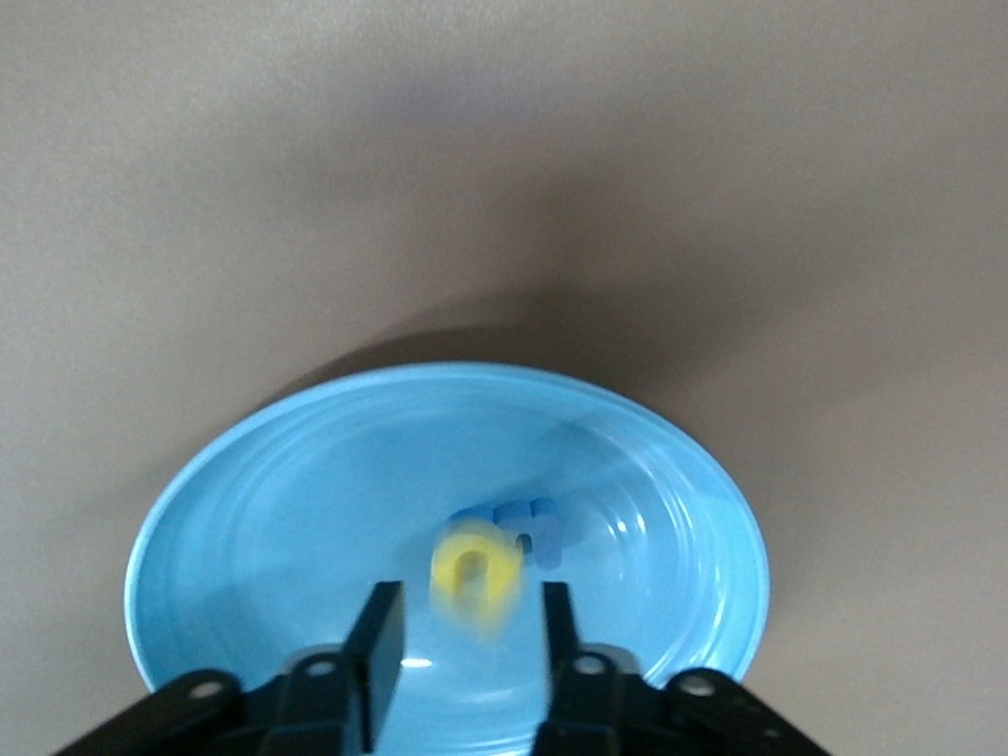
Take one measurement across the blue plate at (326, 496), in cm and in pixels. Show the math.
Physical span ≈ 18.4 cm
Edges: (131, 559), (766, 559)
Span in the image = 766 − 131 = 635 px
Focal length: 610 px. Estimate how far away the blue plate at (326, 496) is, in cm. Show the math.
Depth = focal length × physical span / span in the image = 610 × 18.4 / 635 = 17.7 cm
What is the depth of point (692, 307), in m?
0.176
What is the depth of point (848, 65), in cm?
15.0
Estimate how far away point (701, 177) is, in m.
0.160
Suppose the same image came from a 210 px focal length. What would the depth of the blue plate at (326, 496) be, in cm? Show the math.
Depth = focal length × physical span / span in the image = 210 × 18.4 / 635 = 6.1 cm
